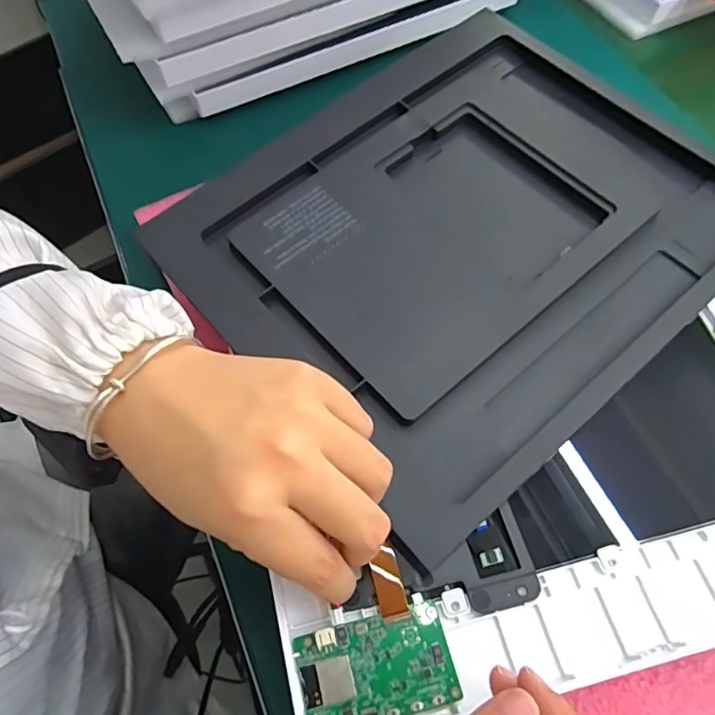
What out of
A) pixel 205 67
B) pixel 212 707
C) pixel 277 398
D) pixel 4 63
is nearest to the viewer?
pixel 277 398

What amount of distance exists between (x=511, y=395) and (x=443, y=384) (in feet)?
0.121

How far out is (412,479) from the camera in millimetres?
248

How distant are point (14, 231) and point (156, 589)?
35.5 cm

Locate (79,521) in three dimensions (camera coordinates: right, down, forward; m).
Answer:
(-0.203, 0.120, 0.374)

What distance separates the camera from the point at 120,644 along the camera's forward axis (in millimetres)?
380

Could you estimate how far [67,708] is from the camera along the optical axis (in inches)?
11.02

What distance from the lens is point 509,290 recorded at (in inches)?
11.48

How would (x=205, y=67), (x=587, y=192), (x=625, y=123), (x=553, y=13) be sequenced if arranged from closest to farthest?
(x=587, y=192) → (x=625, y=123) → (x=205, y=67) → (x=553, y=13)

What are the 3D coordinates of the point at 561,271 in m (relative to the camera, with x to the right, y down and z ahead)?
(0.111, -0.046, 0.295)

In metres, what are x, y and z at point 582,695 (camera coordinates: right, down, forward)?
(0.100, 0.150, 0.227)

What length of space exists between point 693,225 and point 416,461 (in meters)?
0.215

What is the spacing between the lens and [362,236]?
30.9 cm

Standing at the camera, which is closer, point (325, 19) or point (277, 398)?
point (277, 398)

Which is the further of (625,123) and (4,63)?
(4,63)

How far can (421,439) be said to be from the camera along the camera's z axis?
25.9 centimetres

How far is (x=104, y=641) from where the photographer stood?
357 mm

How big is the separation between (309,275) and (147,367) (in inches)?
4.47

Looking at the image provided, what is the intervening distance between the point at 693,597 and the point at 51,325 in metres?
0.296

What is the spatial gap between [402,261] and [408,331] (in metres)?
0.046

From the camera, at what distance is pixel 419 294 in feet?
0.960

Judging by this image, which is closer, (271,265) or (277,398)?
(277,398)

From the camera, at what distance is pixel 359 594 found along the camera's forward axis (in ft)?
0.755
